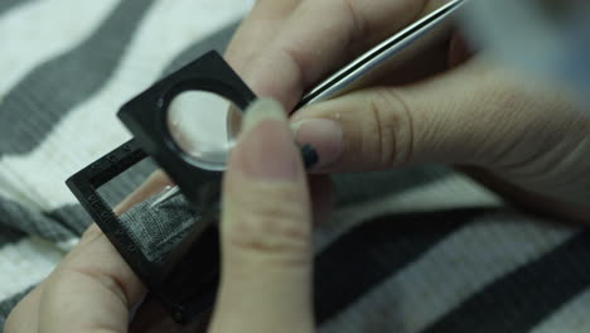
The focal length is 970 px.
**Is the black plastic magnifier frame's width under 16 millimeters? True or false?**
False.

**Let me check the distance from the magnifier lens seen at (204, 126) to the black plastic magnifier frame seen at (194, 183).**
About 28 millimeters.

**For my lab report, what is the width of the magnifier lens?**
About 19 millimeters.

**How far back from the lens is the magnifier lens?**
About 218 millimeters.

**If I'm looking through this camera, how far away is the black plastic magnifier frame?**
About 193 millimeters.

